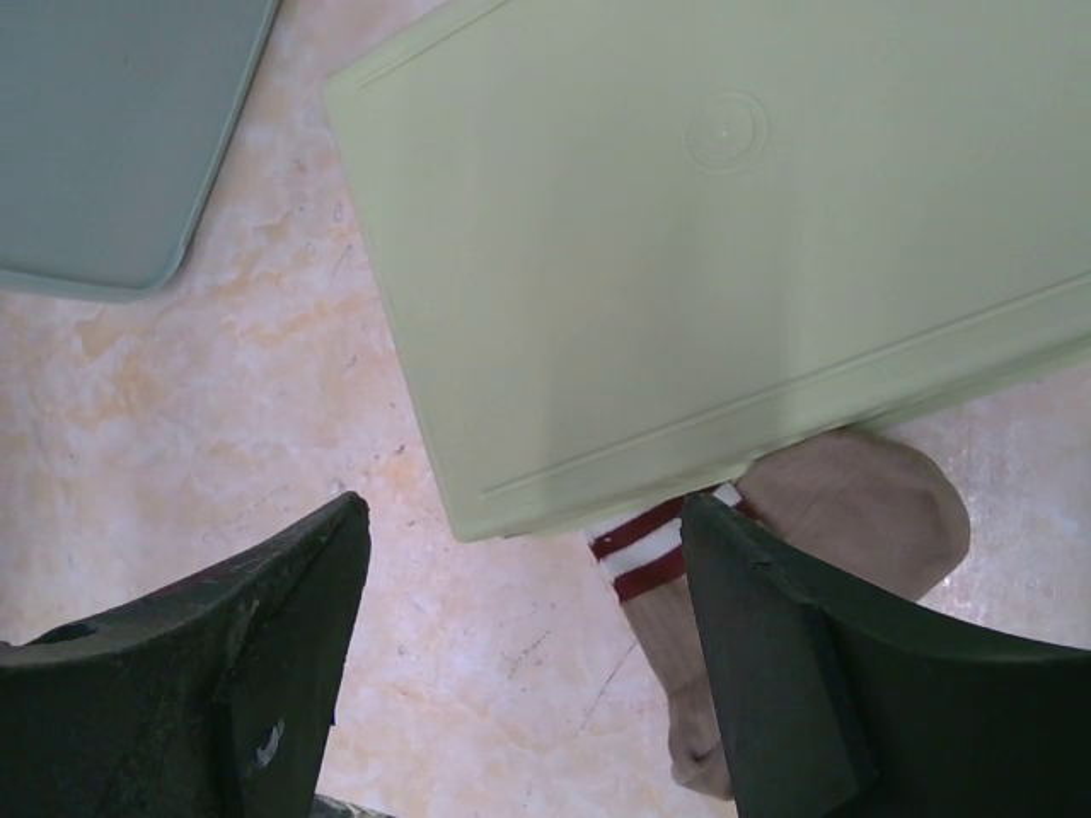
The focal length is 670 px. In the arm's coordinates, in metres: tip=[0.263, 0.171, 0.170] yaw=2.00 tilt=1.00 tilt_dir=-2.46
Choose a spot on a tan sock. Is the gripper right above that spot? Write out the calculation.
Tan sock: pixel (870, 508)
Where the gripper would land: (608, 493)
Error right in the picture ≈ 0.086 m
Error up in the picture ≈ -0.006 m
Picture right, in the arm's axes = (cos(yaw), sin(yaw)) = (cos(2.00), sin(2.00)) = (-0.416, 0.909)
Picture up, in the arm's axes = (-sin(yaw), cos(yaw)) = (-0.909, -0.416)
Move = error right * picture right + error up * picture up = 0.086 * (-0.416, 0.909) + (-0.006) * (-0.909, -0.416) = (-0.030, 0.081) m
Goal = tip + move = (0.263, 0.171) + (-0.030, 0.081) = (0.233, 0.252) m
Length of the move = sqrt((-0.030)^2 + 0.081^2) = 0.086 m
Lined up (within 0.02 m)? 0.086 >= 0.02, so no
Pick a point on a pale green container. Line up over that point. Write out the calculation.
Pale green container: pixel (716, 239)
Where the gripper would land: (608, 493)
Error right in the picture ≈ 0.035 m
Error up in the picture ≈ 0.080 m
Picture right, in the arm's axes = (cos(yaw), sin(yaw)) = (cos(2.00), sin(2.00)) = (-0.416, 0.909)
Picture up, in the arm's axes = (-sin(yaw), cos(yaw)) = (-0.909, -0.416)
Move = error right * picture right + error up * picture up = 0.035 * (-0.416, 0.909) + 0.080 * (-0.909, -0.416) = (-0.087, -0.001) m
Goal = tip + move = (0.263, 0.171) + (-0.087, -0.001) = (0.176, 0.170) m
Length of the move = sqrt((-0.087)^2 + (-0.001)^2) = 0.087 m
Lined up before the move (within 0.02 m)? 0.087 >= 0.02, so no
